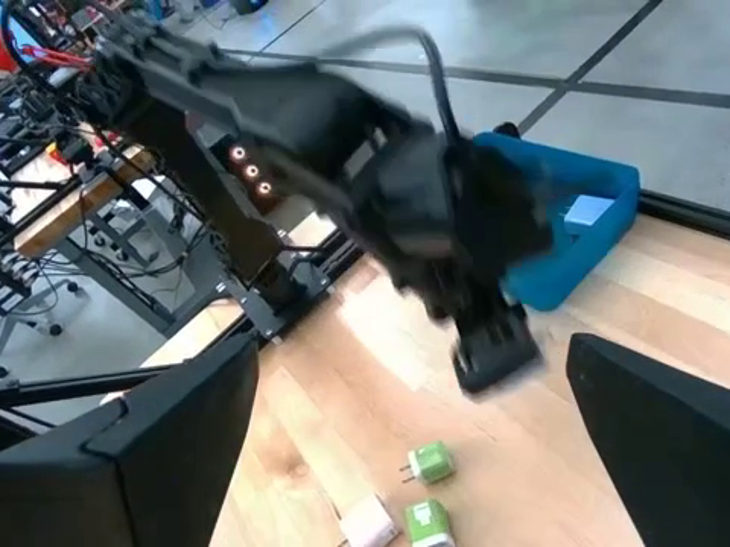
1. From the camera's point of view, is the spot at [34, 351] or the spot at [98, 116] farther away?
spot at [34, 351]
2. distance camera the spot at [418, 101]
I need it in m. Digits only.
2.758
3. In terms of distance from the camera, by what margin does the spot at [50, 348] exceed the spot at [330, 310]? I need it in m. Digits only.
2.122
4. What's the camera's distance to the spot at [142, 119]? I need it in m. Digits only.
0.459
